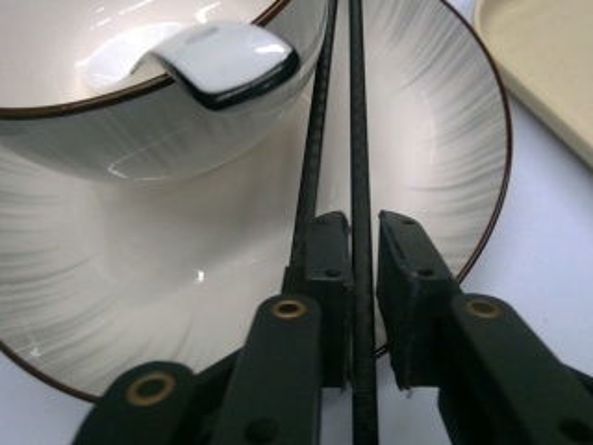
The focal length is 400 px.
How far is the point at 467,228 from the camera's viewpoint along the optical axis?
0.11 m

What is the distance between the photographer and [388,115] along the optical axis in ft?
0.50

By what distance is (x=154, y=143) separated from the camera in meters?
0.10

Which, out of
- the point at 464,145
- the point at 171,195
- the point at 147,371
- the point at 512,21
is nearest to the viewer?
the point at 147,371

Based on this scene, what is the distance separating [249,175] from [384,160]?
0.05 m

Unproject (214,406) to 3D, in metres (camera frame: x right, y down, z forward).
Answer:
(-0.013, 0.029, 0.063)

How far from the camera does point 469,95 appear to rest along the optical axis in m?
0.13

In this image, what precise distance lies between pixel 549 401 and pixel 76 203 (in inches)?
6.11

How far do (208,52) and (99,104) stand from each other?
3.0 cm

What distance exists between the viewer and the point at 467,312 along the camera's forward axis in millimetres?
68

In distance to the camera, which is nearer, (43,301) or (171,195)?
(43,301)

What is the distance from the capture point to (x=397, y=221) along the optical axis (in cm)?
9.5

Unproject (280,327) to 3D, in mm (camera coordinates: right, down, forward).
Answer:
(-3, 17, 66)

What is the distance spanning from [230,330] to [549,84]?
0.15 meters

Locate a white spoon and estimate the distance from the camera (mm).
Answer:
(212,58), 64 mm

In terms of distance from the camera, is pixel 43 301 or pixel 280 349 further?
pixel 43 301

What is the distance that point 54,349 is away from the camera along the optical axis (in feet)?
0.37

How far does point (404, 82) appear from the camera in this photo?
153mm
